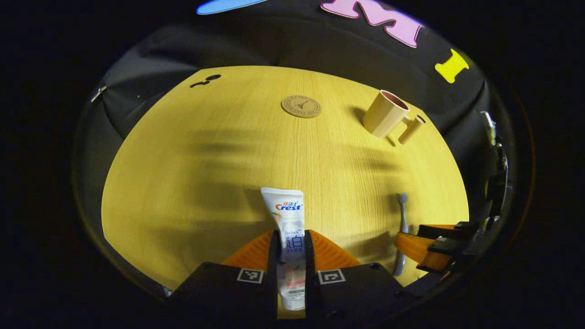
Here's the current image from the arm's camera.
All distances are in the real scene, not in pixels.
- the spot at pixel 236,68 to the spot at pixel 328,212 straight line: 56.7 cm
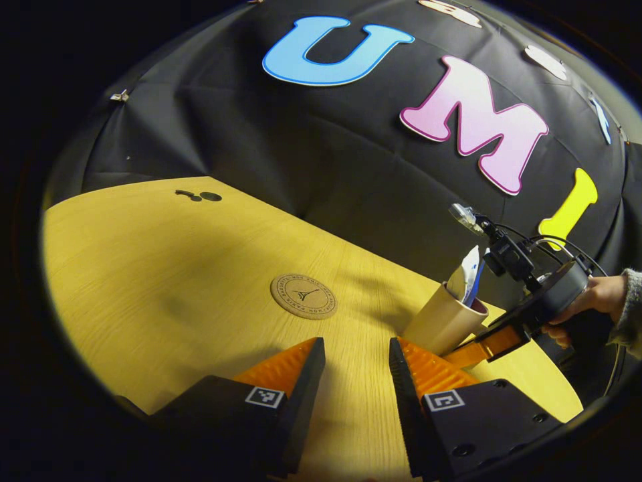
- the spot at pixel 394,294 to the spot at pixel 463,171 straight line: 34.5 cm
